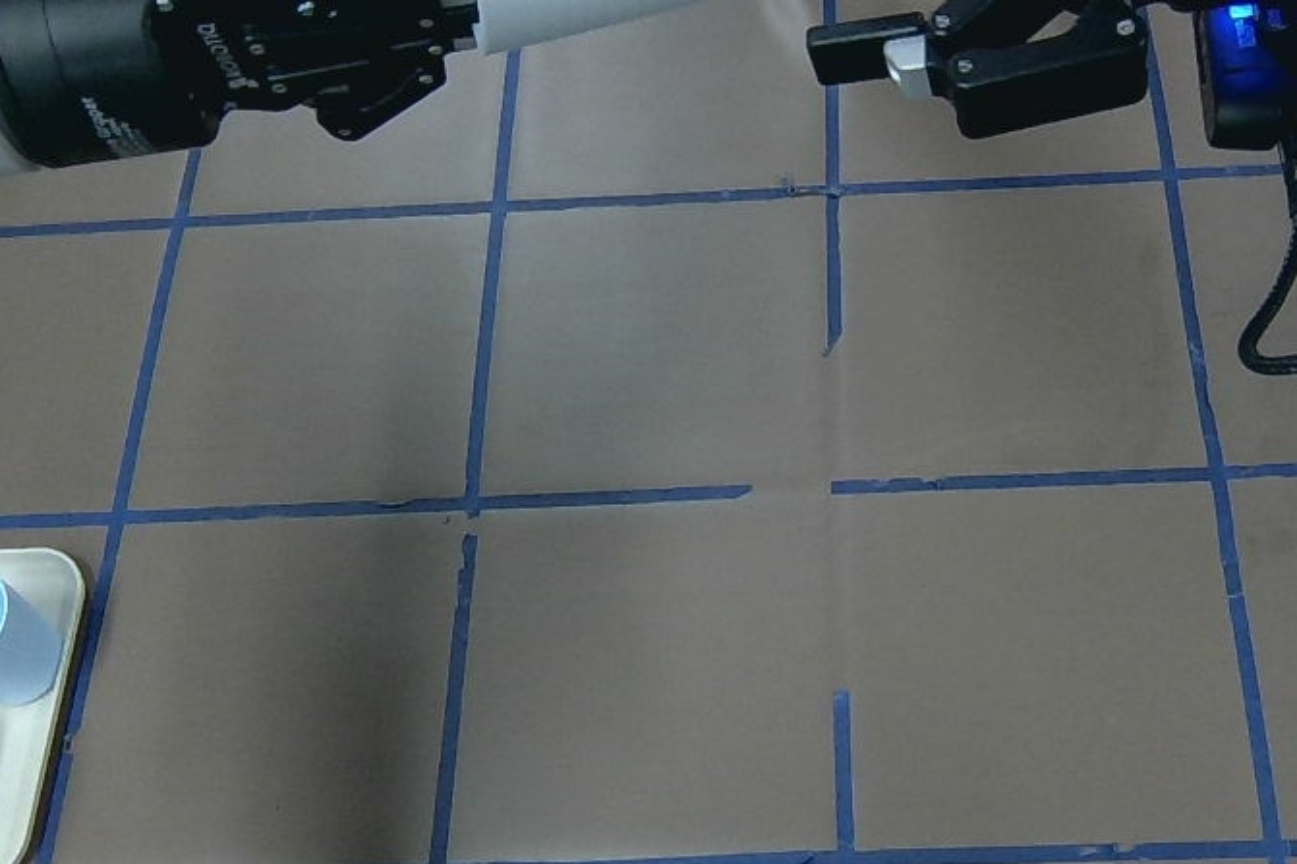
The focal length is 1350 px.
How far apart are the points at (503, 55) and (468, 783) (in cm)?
56.9
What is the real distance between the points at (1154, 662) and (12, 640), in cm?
68.5
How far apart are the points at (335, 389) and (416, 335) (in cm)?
6.7
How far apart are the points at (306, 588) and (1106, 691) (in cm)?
51.2
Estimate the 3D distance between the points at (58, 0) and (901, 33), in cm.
27.1
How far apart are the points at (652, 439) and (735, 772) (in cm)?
23.4
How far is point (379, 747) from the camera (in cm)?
83.0
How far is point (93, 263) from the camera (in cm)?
99.2
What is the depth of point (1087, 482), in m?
0.875
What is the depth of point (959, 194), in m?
0.977
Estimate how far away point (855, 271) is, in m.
0.951
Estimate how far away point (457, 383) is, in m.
0.936
